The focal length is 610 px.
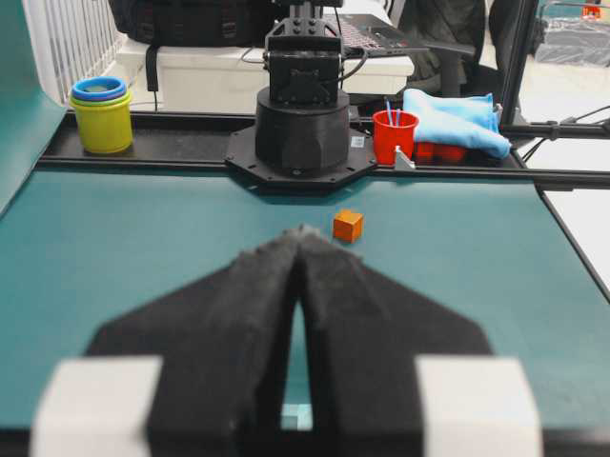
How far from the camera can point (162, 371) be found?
6.3 centimetres

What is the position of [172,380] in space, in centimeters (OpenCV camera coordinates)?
(-1.2, 1.6, 6.2)

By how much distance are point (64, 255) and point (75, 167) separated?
20.5 centimetres

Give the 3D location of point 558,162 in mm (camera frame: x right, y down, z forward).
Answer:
(403, -95, 922)

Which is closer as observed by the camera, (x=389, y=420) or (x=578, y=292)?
(x=389, y=420)

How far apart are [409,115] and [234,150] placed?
0.252 meters

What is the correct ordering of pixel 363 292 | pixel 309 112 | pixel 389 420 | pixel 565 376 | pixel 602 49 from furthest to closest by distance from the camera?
pixel 602 49 → pixel 309 112 → pixel 565 376 → pixel 363 292 → pixel 389 420

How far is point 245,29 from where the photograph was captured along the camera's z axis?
4.185 ft

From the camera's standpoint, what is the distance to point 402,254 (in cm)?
66.4

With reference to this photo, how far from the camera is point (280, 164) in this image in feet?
2.540

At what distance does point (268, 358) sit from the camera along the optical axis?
7.9cm

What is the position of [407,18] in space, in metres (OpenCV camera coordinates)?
(0.379, -0.690, 2.025)

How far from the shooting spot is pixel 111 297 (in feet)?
1.938

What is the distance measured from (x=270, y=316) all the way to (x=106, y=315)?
0.523m

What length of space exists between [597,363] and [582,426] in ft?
0.281

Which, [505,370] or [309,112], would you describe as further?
[309,112]

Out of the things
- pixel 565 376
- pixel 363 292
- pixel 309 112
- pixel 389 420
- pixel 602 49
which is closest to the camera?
pixel 389 420

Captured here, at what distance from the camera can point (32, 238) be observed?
26.48 inches

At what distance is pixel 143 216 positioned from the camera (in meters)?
0.716

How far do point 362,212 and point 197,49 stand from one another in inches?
27.29

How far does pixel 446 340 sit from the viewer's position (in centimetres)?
6.8

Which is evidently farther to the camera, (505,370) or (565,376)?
(565,376)

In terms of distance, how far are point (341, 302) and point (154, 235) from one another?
0.628 metres
